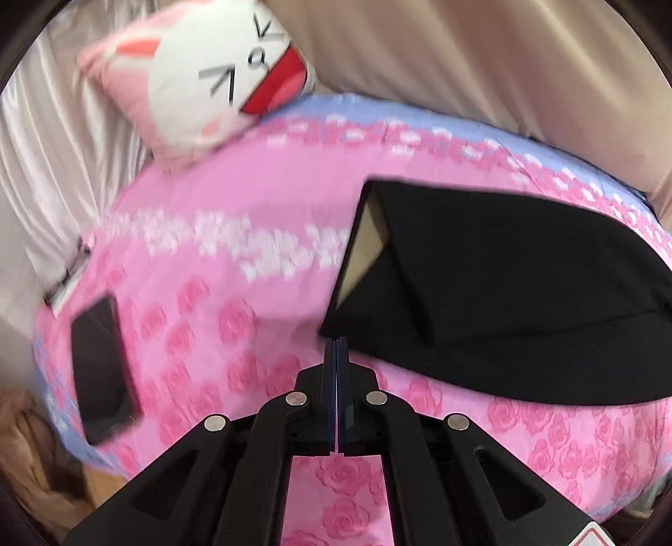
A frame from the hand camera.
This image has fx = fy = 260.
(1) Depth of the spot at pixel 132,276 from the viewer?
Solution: 22.4 cm
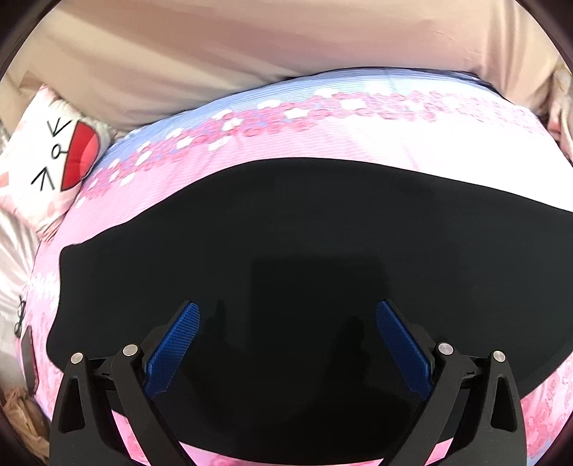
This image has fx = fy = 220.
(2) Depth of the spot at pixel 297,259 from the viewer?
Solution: 14.6 cm
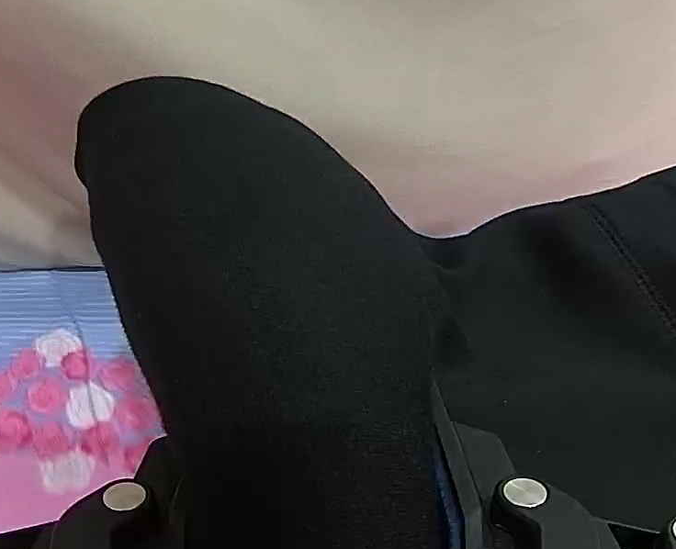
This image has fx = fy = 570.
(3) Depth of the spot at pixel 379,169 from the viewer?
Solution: 34.6 cm
